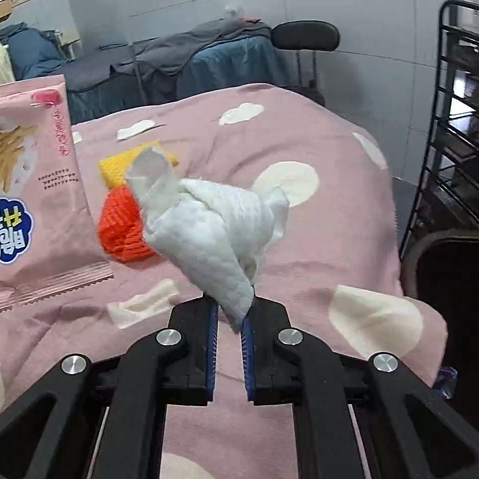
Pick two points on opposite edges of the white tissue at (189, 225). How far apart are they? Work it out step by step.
True span ≈ 4.8 cm
Opposite edges: (137, 201), (261, 258)
Span in the image = sqrt((261 - 137)^2 + (258 - 201)^2) = 136 px
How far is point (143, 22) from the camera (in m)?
1.838
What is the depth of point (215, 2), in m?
1.395
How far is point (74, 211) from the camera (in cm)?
15.1
